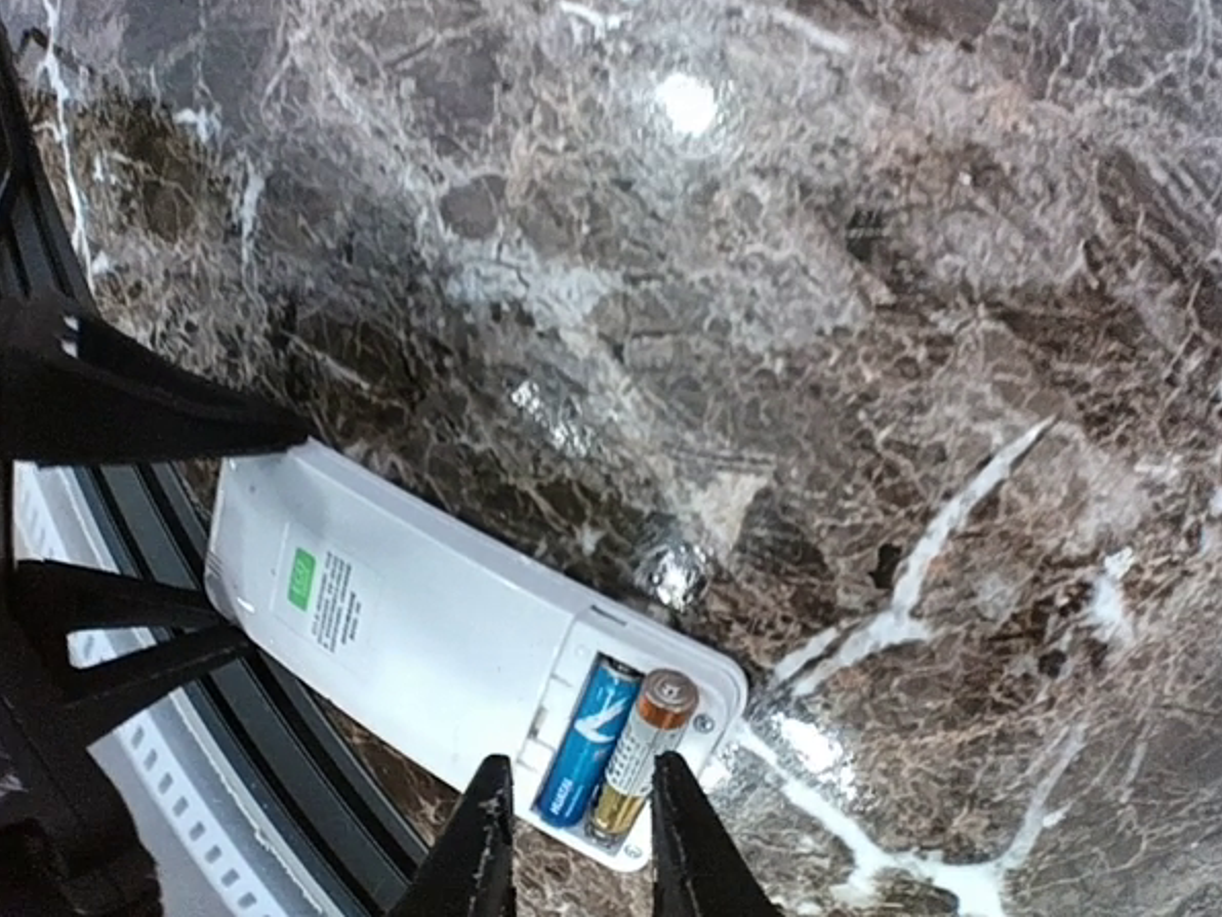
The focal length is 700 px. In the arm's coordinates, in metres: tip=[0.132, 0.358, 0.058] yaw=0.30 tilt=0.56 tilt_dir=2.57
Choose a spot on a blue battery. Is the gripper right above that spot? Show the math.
Blue battery: pixel (605, 706)
Where the gripper would land: (643, 707)
Error right in the picture ≈ -0.008 m
Error up in the picture ≈ -0.002 m
Picture right, in the arm's axes = (cos(yaw), sin(yaw)) = (cos(0.30), sin(0.30)) = (0.955, 0.296)
Picture up, in the arm's axes = (-sin(yaw), cos(yaw)) = (-0.296, 0.955)
Move = error right · picture right + error up · picture up = -0.008 · (0.955, 0.296) + (-0.002) · (-0.296, 0.955) = (-0.007, -0.004) m
New position = tip + move = (0.132, 0.358) + (-0.007, -0.004) = (0.125, 0.354) m
Length of the move = √((-0.007)² + (-0.004)²) = 0.008 m
Lined up (within 0.02 m)? 0.008 < 0.02, so yes
